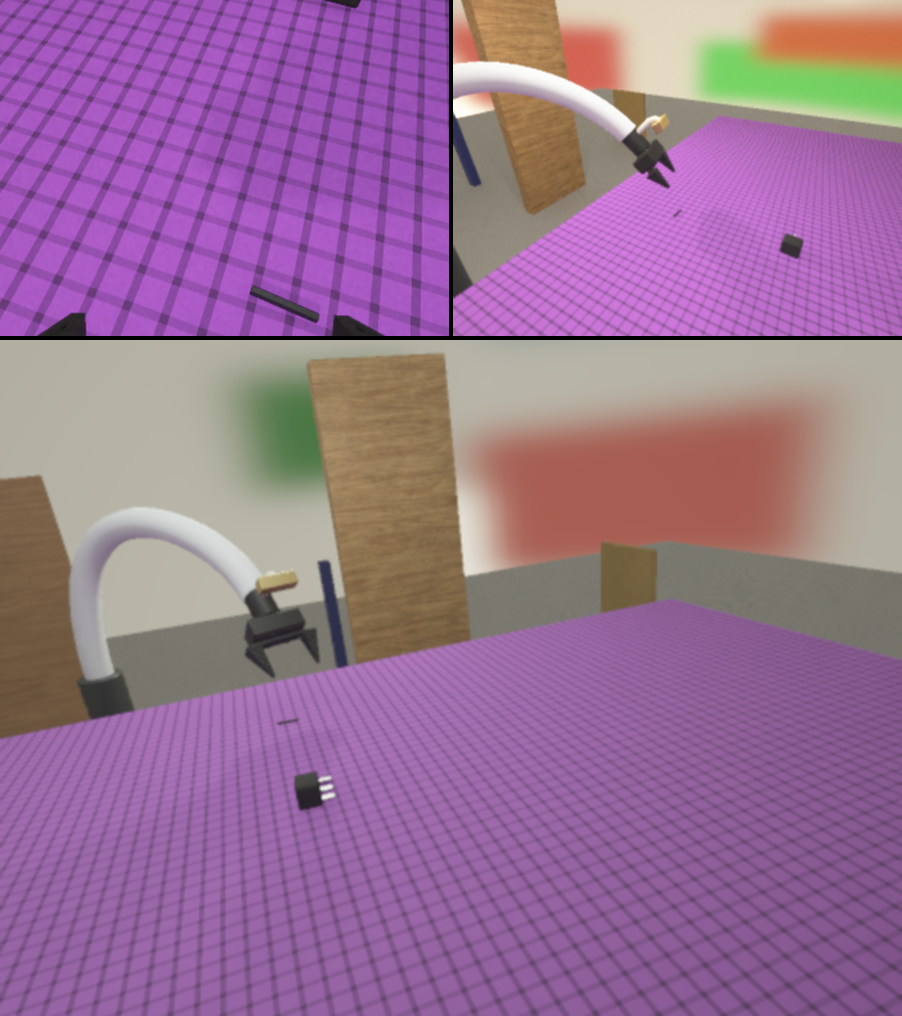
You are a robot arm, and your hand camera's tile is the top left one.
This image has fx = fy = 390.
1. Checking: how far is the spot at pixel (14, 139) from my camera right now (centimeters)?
approx. 24.5 cm
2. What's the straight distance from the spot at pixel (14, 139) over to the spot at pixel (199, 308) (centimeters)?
approx. 16.0 cm
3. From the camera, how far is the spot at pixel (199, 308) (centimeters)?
approx. 20.3 cm
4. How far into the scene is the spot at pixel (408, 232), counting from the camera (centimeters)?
approx. 23.8 cm
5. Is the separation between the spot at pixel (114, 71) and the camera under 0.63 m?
yep
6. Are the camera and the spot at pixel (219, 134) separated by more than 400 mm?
nope
